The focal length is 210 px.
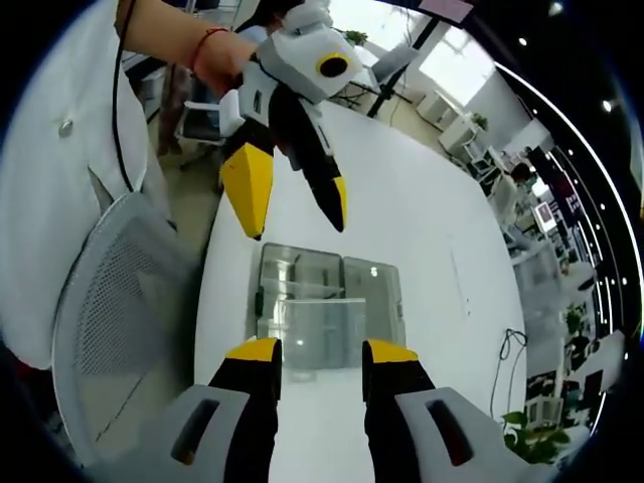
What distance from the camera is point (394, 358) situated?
0.271ft

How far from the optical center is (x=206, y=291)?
25.6 centimetres

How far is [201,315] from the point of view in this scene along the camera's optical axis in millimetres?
239

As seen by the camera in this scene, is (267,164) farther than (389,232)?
No

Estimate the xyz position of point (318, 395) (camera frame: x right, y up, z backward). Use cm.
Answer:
(-0.6, -21.2, -24.7)

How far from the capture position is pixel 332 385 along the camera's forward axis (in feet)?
0.856

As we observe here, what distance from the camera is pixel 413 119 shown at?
328.3 centimetres

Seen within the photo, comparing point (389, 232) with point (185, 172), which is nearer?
point (389, 232)

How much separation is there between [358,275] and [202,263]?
239 millimetres

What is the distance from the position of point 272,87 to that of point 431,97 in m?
4.998

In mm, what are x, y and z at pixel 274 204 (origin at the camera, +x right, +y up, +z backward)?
(-84, 72, -359)

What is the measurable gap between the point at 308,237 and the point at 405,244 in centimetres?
22.3

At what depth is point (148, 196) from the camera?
8.37 inches

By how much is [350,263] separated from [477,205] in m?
0.832

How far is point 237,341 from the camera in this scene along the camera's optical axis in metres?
0.244

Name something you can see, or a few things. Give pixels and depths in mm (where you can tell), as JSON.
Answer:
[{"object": "mesh chair", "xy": [116, 303]}, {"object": "clear divider", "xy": [320, 326]}, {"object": "box", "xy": [313, 275], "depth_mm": 328}]

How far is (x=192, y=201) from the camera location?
1.029 m

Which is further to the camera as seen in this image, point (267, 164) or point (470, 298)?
point (470, 298)
